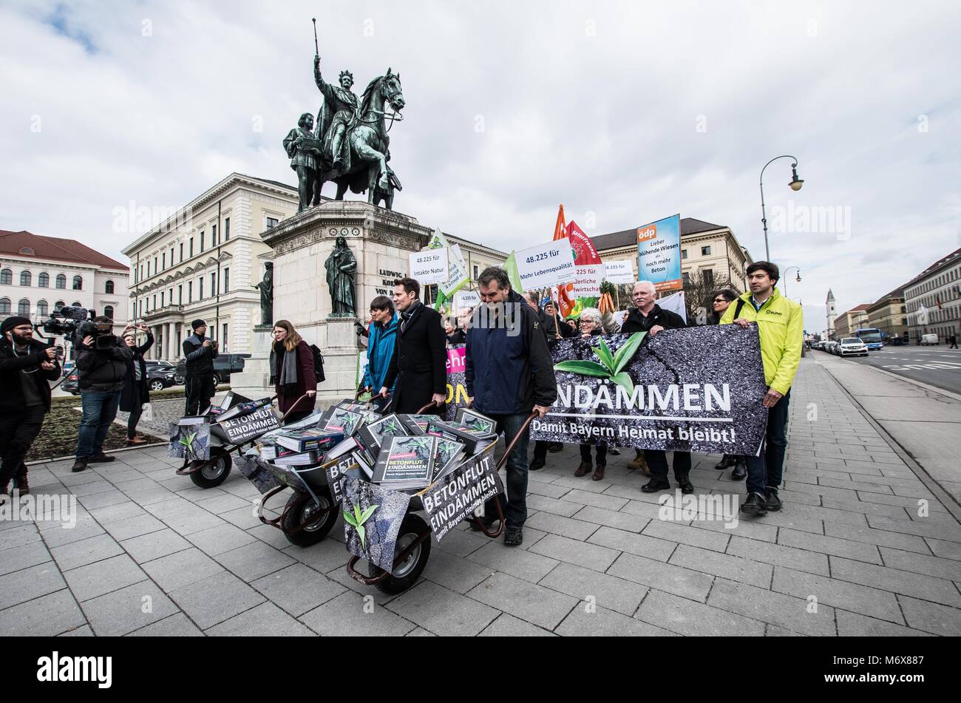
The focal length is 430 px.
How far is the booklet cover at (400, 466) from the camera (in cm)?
236.5
